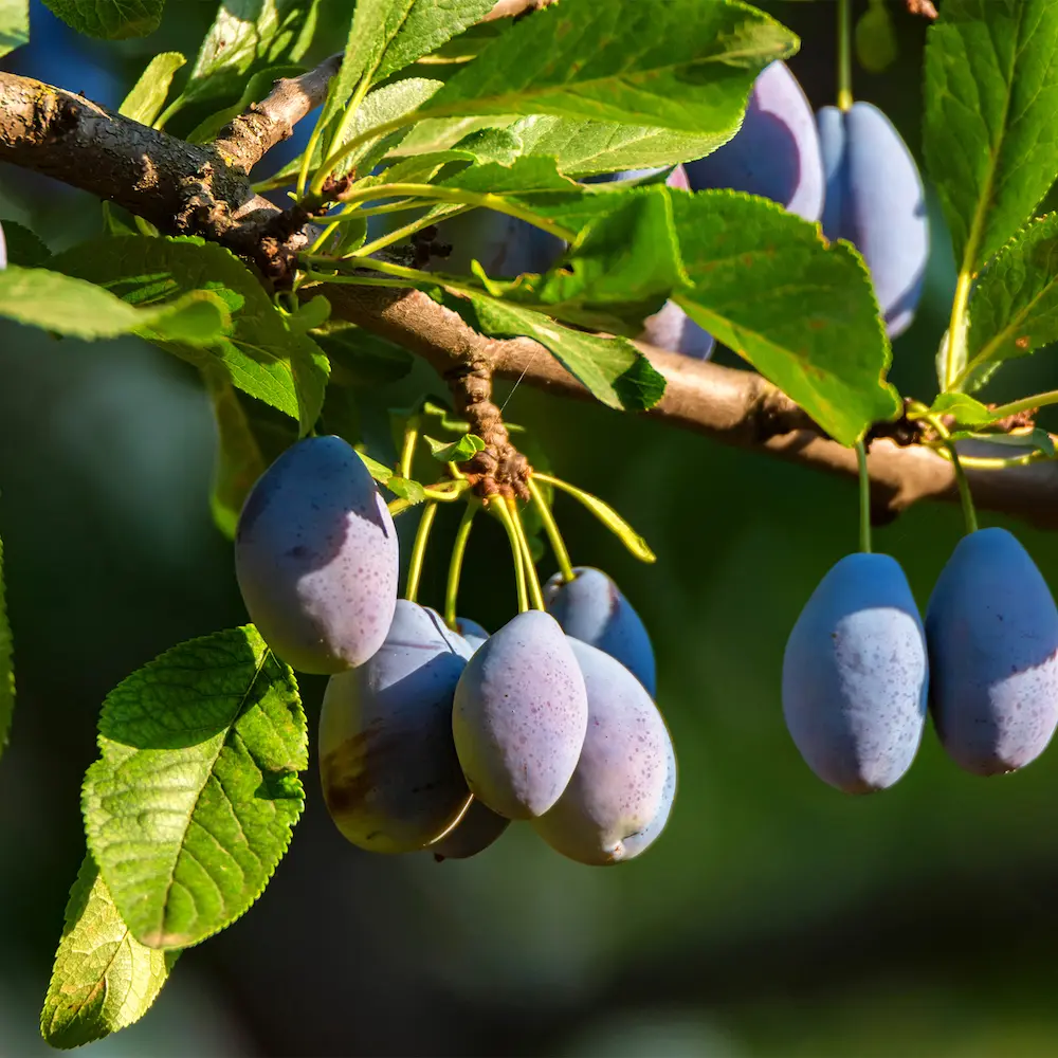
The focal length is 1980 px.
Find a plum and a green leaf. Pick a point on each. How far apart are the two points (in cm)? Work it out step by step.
Plum: at (396, 739), depth ≈ 32.1 cm
Green leaf: at (197, 784), depth ≈ 31.9 cm
Gap across the image ≈ 3.3 cm
Depth gap = 32.1 - 31.9 = 0.2 cm
Distance = sqrt(gap across the image^2 + depth gap^2) = sqrt(3.3^2 + 0.2^2) = 3.3 cm
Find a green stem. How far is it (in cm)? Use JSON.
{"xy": [458, 562], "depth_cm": 35.2}
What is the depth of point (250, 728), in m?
0.328
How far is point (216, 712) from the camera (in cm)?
32.7
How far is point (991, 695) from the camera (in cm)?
35.0
